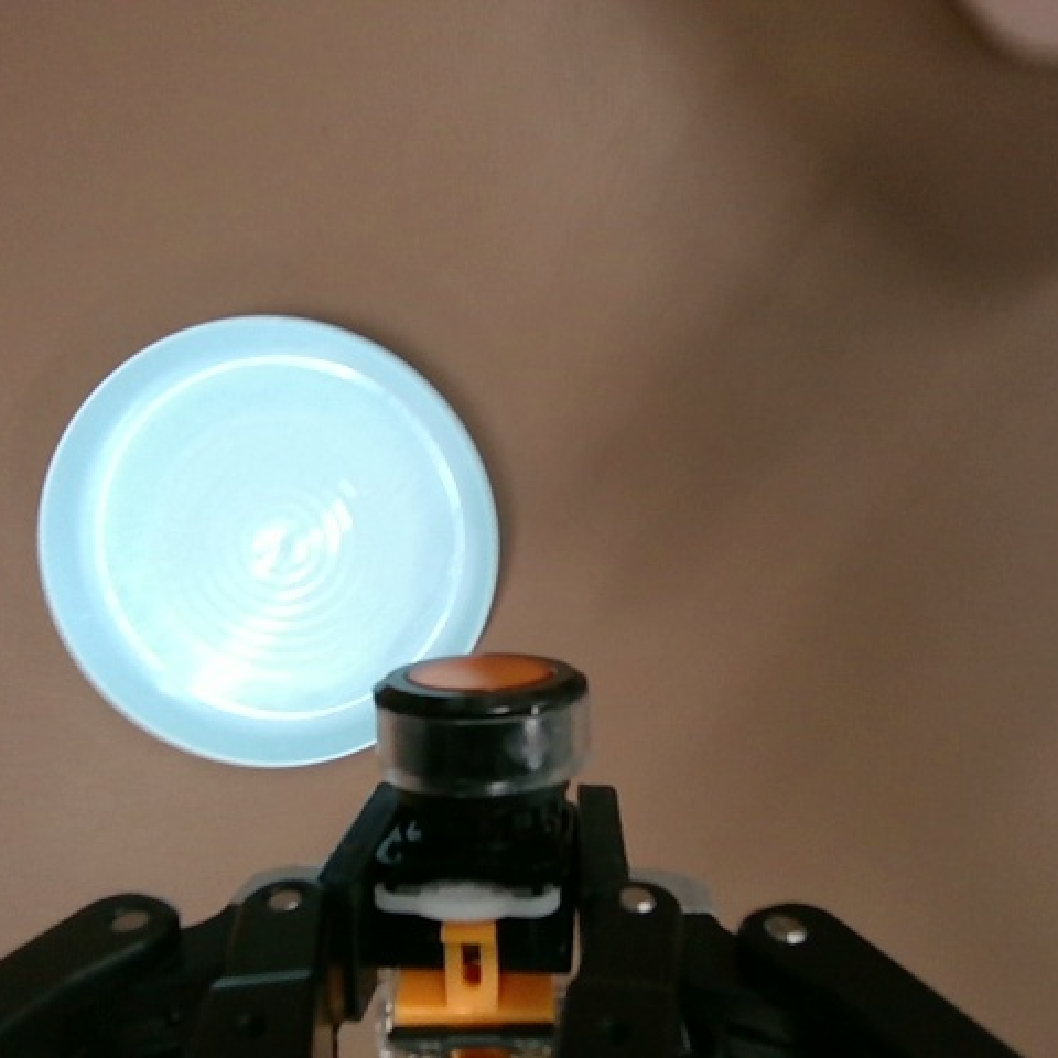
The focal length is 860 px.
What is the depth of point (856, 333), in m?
0.370
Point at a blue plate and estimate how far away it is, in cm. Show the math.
Position in the image: (270, 538)
Edge pixels: (102, 692), (427, 382)
Size in the image = √((427 - 102)² + (692 - 382)²) = 449 px
True size ≈ 18.6 cm
Depth = focal length × true size / size in the image = 860 × 18.6 / 449 = 35.6 cm
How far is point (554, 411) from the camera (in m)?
0.366
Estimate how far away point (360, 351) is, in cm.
34.5
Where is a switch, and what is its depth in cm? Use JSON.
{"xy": [481, 726], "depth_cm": 12.3}
